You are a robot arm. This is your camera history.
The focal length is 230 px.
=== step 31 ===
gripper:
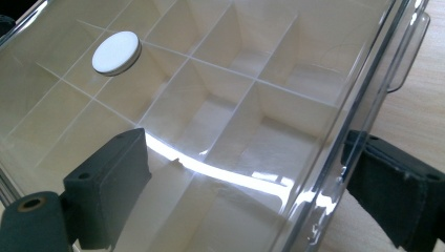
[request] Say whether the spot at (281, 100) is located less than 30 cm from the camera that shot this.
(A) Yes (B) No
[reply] A
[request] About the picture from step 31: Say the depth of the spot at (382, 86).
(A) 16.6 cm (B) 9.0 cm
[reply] B
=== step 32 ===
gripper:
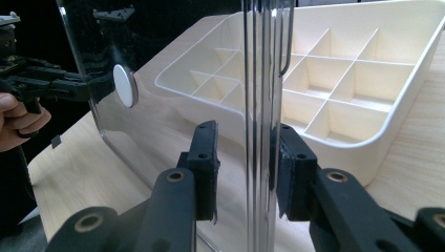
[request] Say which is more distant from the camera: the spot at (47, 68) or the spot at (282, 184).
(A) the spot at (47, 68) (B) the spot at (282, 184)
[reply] A
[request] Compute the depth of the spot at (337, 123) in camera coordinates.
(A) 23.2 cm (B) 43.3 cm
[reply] A
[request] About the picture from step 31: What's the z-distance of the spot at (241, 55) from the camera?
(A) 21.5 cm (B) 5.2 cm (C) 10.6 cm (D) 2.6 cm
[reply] A
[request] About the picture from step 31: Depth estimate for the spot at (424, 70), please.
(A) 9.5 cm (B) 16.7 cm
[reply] B
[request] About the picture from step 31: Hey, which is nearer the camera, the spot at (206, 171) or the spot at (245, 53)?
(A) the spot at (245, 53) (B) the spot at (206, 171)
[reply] B
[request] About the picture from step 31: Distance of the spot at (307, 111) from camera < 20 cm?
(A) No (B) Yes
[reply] B
